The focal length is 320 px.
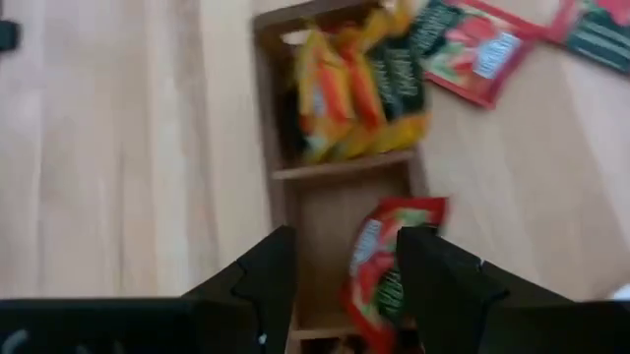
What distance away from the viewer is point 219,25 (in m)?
0.241

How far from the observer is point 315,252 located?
199mm

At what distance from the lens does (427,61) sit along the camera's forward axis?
20.8cm

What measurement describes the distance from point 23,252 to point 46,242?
0.020m

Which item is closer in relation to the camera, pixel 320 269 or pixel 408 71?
pixel 408 71

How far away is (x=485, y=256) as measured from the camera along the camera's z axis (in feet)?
0.607

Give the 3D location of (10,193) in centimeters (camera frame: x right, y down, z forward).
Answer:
(-23.7, 1.2, 24.4)

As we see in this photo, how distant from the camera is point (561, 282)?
0.580ft

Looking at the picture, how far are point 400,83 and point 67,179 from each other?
0.818 feet

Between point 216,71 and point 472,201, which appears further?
point 216,71

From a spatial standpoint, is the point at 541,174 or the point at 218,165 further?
the point at 218,165

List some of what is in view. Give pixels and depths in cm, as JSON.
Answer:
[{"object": "red strawberry sachet", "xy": [379, 270], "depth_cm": 14.1}]

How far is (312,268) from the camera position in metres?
0.196

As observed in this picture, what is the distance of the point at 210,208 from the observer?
0.217 m

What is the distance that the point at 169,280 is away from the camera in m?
0.212

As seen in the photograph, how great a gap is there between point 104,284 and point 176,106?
0.444 feet

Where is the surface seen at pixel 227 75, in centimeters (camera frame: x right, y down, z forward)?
(-6.5, -7.5, 23.2)

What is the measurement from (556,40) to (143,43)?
0.958 feet
